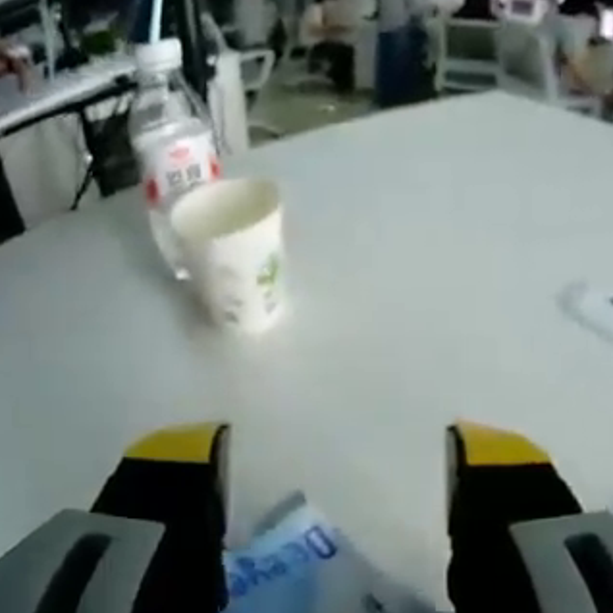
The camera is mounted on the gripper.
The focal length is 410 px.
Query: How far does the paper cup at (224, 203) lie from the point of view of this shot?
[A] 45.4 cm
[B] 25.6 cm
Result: B
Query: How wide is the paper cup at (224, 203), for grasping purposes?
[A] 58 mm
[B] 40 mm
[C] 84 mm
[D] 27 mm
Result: A
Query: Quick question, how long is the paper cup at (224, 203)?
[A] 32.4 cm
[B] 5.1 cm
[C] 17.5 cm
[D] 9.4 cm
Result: D
